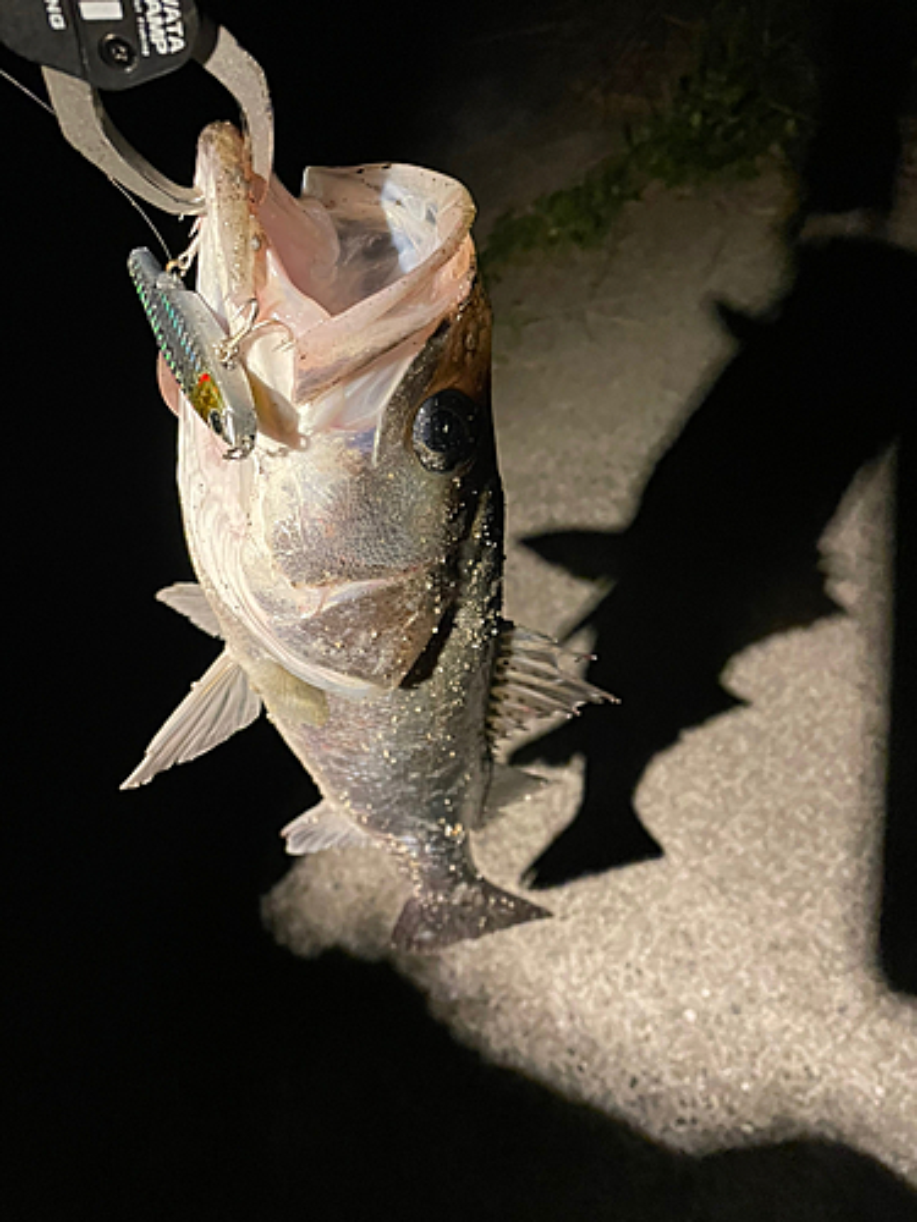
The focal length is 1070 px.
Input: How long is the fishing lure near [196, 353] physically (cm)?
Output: That's around 7 cm.
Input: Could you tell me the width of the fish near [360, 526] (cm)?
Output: About 13 cm.
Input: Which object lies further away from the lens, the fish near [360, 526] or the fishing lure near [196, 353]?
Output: Probably the fish.
